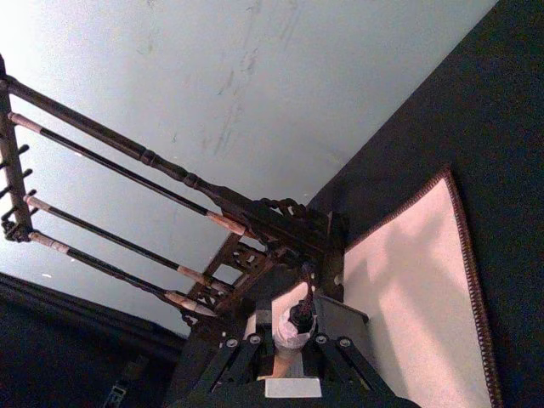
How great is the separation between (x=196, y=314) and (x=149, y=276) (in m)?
0.417

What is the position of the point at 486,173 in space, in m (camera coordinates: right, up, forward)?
(0.135, 0.019, 0.208)

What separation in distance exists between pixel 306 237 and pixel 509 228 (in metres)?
0.170

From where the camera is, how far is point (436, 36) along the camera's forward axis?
316 mm

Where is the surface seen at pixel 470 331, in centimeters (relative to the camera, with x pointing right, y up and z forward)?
(10.0, -6.3, 16.6)

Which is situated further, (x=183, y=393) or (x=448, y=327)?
(x=183, y=393)

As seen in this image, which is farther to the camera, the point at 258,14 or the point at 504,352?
the point at 258,14

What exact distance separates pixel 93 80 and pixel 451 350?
1.587ft

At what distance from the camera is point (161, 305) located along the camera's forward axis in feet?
3.188

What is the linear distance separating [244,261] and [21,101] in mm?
426

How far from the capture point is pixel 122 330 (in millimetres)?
1060

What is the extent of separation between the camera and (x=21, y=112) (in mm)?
512

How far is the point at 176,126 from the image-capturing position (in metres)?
0.466

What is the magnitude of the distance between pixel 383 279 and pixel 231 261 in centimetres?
17.7

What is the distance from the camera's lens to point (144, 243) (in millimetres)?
720

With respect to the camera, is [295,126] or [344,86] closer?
[344,86]

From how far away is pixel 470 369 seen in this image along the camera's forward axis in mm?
157

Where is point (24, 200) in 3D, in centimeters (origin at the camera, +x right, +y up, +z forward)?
(-26.8, 0.5, 36.1)

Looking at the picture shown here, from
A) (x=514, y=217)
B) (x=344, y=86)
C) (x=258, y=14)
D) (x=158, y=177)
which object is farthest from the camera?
(x=158, y=177)

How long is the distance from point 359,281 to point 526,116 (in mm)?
163

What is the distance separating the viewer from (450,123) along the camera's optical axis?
10.48 inches

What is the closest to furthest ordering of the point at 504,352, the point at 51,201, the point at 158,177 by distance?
the point at 504,352 < the point at 158,177 < the point at 51,201

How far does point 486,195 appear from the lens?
0.656 feet
